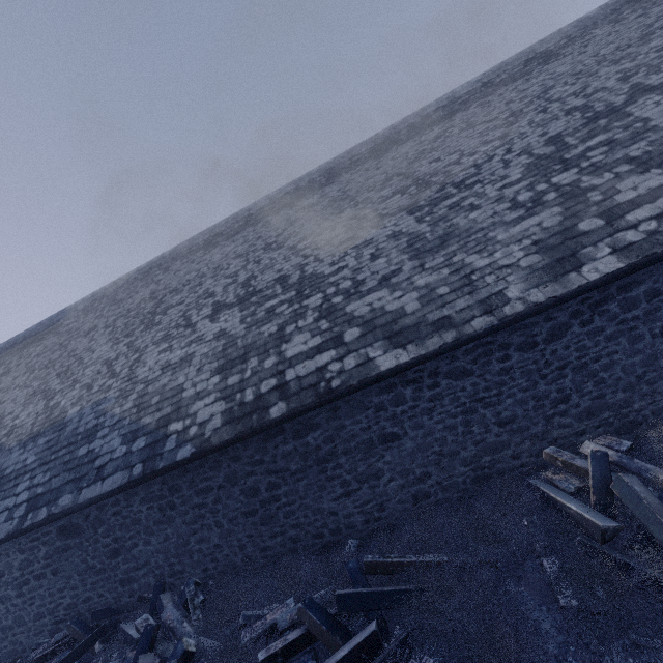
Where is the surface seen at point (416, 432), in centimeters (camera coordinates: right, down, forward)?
(149, 176, 578)

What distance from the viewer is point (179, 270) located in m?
11.7

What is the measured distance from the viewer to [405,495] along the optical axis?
5.93m

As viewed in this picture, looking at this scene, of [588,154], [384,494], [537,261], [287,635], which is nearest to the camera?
[287,635]

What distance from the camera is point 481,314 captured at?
5.43 meters

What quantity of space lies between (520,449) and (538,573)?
1.92 m

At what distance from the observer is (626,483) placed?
159 inches

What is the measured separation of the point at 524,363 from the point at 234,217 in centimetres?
1073

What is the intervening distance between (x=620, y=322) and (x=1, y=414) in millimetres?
15861

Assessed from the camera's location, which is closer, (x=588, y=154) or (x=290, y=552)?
(x=290, y=552)

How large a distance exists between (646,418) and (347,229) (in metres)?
7.11

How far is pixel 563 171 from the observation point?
6668mm

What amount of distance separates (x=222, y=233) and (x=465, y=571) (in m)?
11.8

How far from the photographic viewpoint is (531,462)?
557 cm

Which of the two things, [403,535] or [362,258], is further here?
[362,258]

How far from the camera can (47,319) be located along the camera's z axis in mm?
13820

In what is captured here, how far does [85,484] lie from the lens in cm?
691

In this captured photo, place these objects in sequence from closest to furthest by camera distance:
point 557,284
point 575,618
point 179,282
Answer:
point 575,618 < point 557,284 < point 179,282

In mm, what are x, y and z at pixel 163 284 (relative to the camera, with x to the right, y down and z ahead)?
(-5844, -1636, 11508)

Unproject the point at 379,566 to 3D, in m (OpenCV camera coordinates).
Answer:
(0.69, 3.38, 4.77)

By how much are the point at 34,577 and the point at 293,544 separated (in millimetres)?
5969

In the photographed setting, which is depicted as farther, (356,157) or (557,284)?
(356,157)

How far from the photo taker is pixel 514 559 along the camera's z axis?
4328 millimetres
